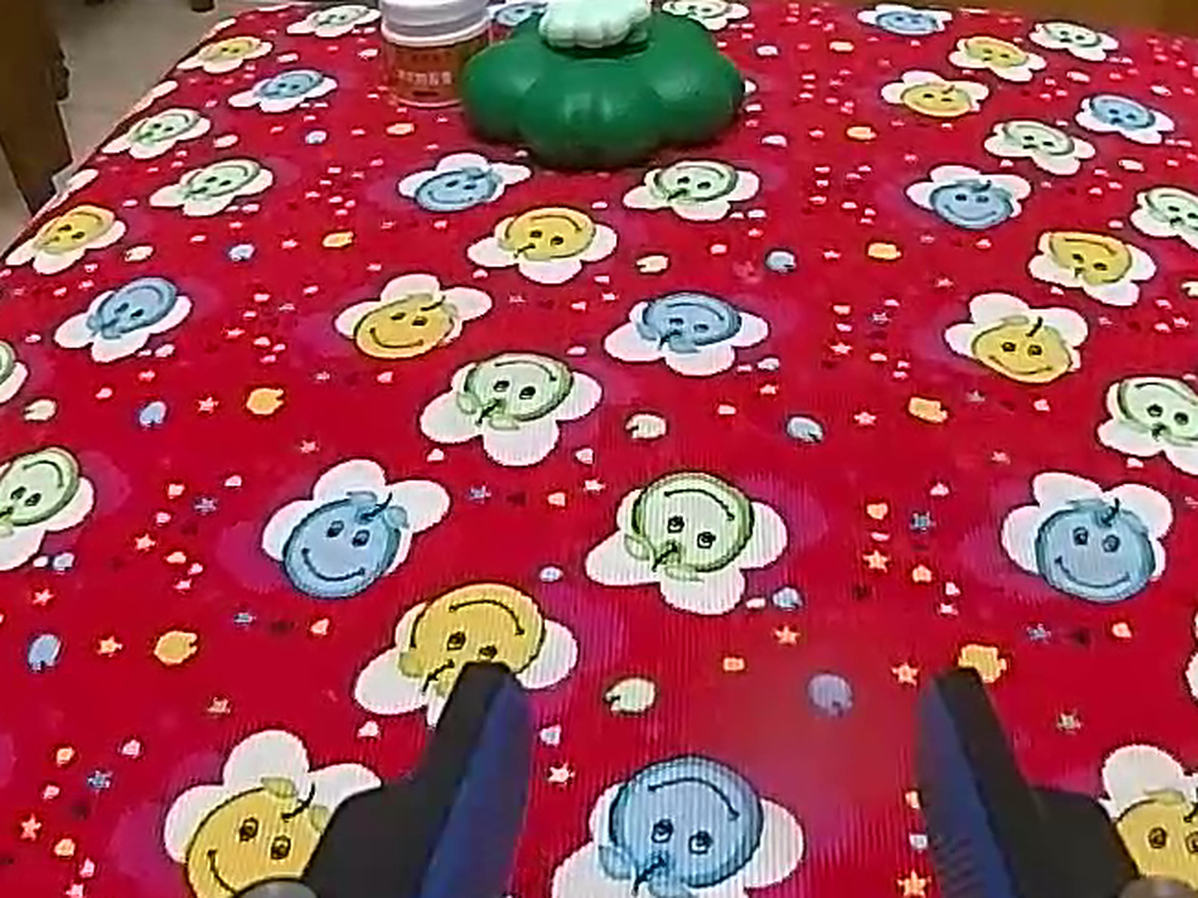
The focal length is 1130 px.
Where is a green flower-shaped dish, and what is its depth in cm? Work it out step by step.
Position in the image: (621, 103)
Edge pixels: (462, 102), (743, 81)
Size in the image = sqrt((743 - 462)**2 + (102 - 81)**2) = 282 px
True size ~ 9.5 cm
Distance from the camera = focal length * true size / size in the image = 1130 * 9.5 / 282 = 38.1 cm
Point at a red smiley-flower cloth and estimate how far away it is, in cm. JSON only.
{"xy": [1163, 387], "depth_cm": 27.7}
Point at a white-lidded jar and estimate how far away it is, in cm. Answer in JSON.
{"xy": [437, 13], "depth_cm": 37.0}
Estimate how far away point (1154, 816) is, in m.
0.18
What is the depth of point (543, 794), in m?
0.19
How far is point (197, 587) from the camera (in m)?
0.22
